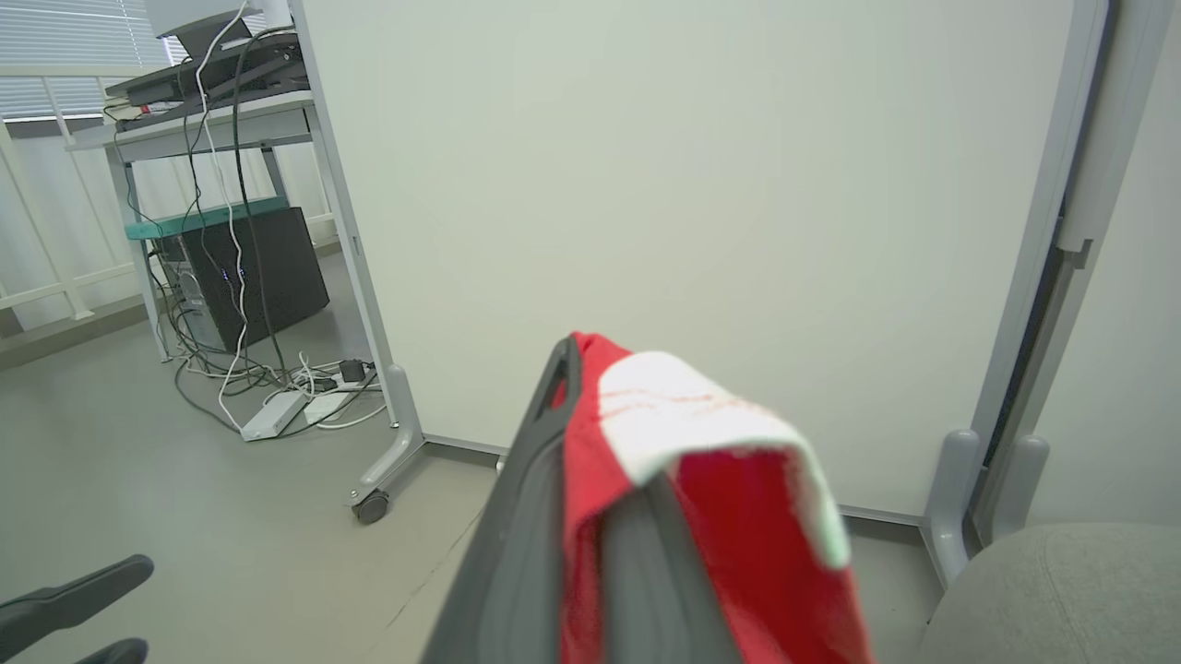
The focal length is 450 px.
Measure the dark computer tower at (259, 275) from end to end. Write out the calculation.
True size ≈ 53.6 cm
Edge pixels: (174, 301), (317, 258)
Size in pixels = √((317 - 174)² + (301 - 258)²) = 149 px
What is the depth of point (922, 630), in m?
0.583
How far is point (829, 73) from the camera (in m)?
0.483
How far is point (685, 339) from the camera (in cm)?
67.1
